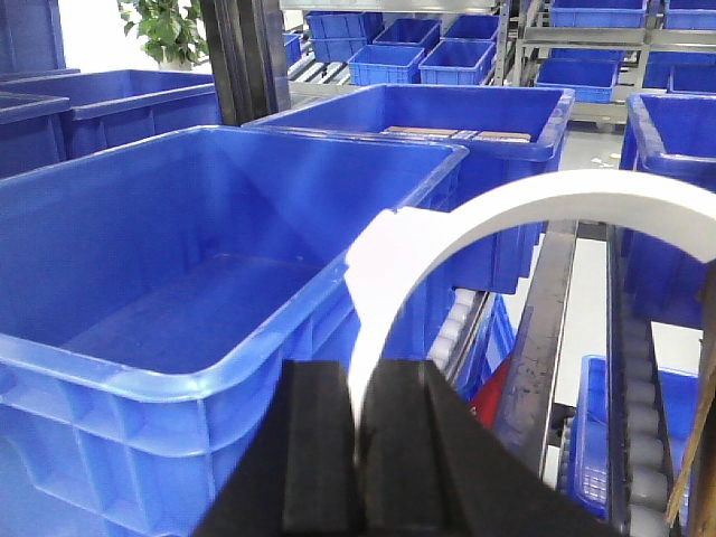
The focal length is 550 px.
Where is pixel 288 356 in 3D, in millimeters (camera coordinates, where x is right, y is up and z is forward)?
(-30, -47, 243)

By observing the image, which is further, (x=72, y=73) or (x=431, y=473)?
(x=72, y=73)

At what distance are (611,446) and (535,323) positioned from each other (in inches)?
4.73

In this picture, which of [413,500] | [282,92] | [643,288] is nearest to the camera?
[413,500]

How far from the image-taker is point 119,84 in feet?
3.85

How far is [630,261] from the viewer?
1.885 ft

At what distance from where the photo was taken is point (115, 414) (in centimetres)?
20.1

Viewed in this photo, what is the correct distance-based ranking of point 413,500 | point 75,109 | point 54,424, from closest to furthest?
point 413,500
point 54,424
point 75,109

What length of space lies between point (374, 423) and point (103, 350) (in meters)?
0.47

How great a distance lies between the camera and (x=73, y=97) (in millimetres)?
1085

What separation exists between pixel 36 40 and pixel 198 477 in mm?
1236

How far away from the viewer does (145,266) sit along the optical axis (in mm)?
583

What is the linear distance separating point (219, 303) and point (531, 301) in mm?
318

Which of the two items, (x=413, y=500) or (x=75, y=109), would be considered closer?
(x=413, y=500)

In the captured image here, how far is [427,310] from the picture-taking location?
1.631 ft

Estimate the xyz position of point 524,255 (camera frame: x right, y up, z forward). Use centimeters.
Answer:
(18.8, -0.7, 61.5)

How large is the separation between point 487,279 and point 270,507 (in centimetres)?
56.0

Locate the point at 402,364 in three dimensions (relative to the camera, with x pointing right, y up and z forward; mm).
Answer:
(9, -24, 113)

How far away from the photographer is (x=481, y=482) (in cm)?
7.6

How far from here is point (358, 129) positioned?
94.6 centimetres

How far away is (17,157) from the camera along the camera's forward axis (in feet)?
2.19

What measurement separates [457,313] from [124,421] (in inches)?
16.48
